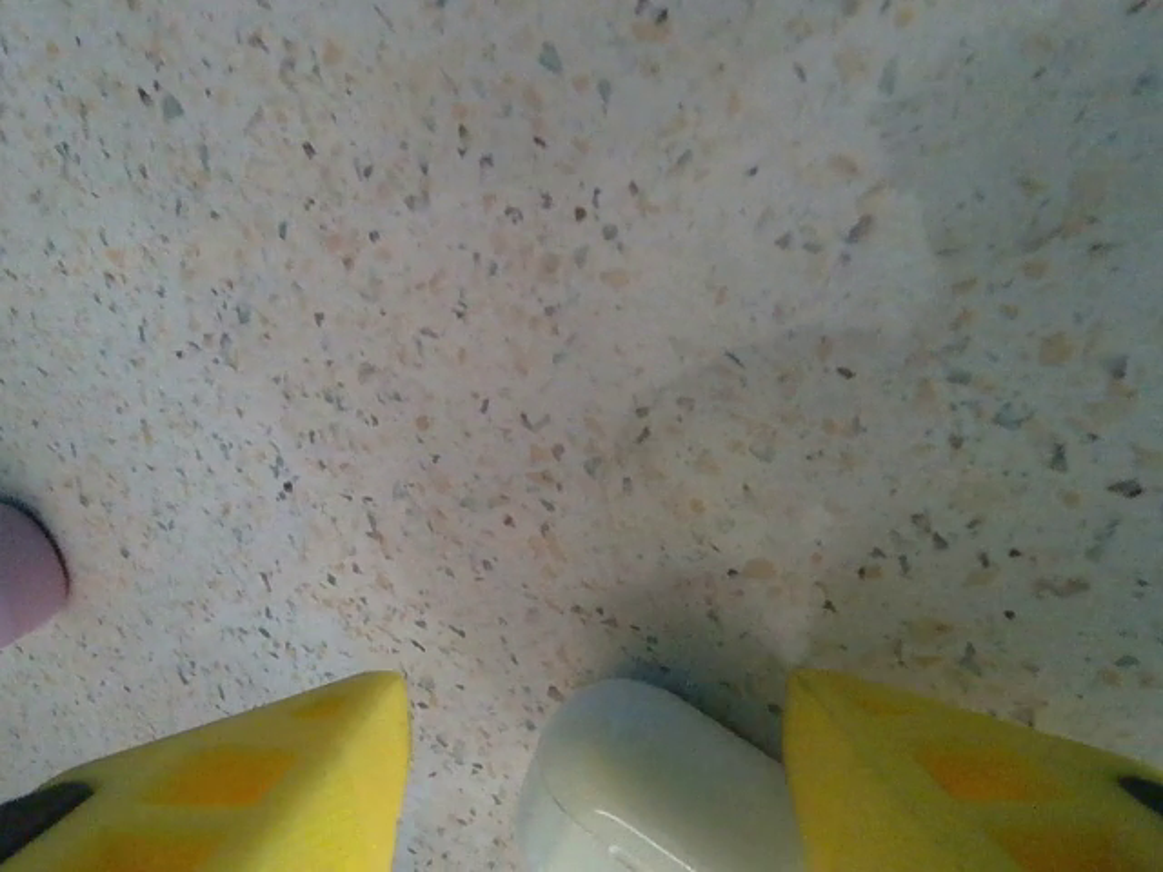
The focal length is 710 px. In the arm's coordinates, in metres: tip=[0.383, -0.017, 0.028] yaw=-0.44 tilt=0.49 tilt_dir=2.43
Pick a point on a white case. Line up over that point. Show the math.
White case: at (646, 782)
Going straight down, the gripper lands at: (649, 634)
Offset right in the picture ~ 0.007 m
Offset up in the picture ~ -0.011 m
Picture right, in the arm's axes = (cos(yaw), sin(yaw)) = (cos(-0.44), sin(-0.44)) = (0.905, -0.426)
Picture up, in the arm's axes = (-sin(yaw), cos(yaw)) = (0.426, 0.905)
Move = offset right * picture right + offset up * picture up = 0.007 * (0.905, -0.426) + (-0.011) * (0.426, 0.905) = (0.002, -0.013) m
New position = tip + move = (0.383, -0.017) + (0.002, -0.013) = (0.385, -0.030) m
Distance to move = sqrt(0.002**2 + (-0.013)**2) = 0.013 m
Lined up already (within 0.02 m)? 0.013 < 0.02, so yes
